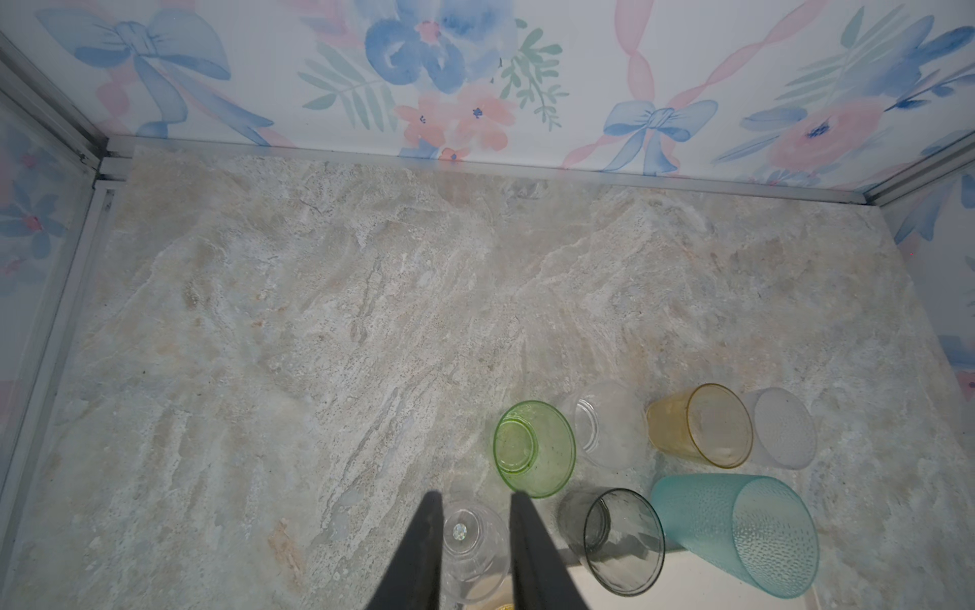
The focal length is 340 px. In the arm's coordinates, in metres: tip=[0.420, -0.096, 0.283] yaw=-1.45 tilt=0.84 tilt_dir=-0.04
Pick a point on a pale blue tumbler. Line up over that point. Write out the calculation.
Pale blue tumbler: pixel (739, 519)
Spot straight below the gripper: (433, 463)
Offset right in the picture ≈ 0.236 m
Offset up in the picture ≈ -0.036 m
Picture right, in the arm's axes = (cos(yaw), sin(yaw)) = (cos(-1.45), sin(-1.45)) = (0.121, -0.993)
Picture up, in the arm's axes = (-sin(yaw), cos(yaw)) = (0.993, 0.121)
Move = offset right · picture right + offset up · picture up = 0.236 · (0.121, -0.993) + (-0.036) · (0.993, 0.121) = (-0.007, -0.239) m
Goal = tip + move = (0.420, -0.096) + (-0.007, -0.239) = (0.413, -0.335) m
Distance to move = √((-0.007)² + (-0.239)²) = 0.239 m
Lined up before moving (within 0.02 m)? 0.239 ≥ 0.02, so no
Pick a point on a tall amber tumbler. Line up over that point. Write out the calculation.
Tall amber tumbler: pixel (699, 422)
Spot straight below the gripper: (433, 463)
Offset right in the picture ≈ 0.246 m
Offset up in the picture ≈ 0.036 m
Picture right, in the arm's axes = (cos(yaw), sin(yaw)) = (cos(-1.45), sin(-1.45)) = (0.121, -0.993)
Picture up, in the arm's axes = (-sin(yaw), cos(yaw)) = (0.993, 0.121)
Move = offset right · picture right + offset up · picture up = 0.246 · (0.121, -0.993) + 0.036 · (0.993, 0.121) = (0.066, -0.240) m
Goal = tip + move = (0.420, -0.096) + (0.066, -0.240) = (0.486, -0.336) m
Distance to move = √(0.066² + (-0.240)²) = 0.249 m
Lined up before moving (within 0.02 m)? 0.249 ≥ 0.02, so no
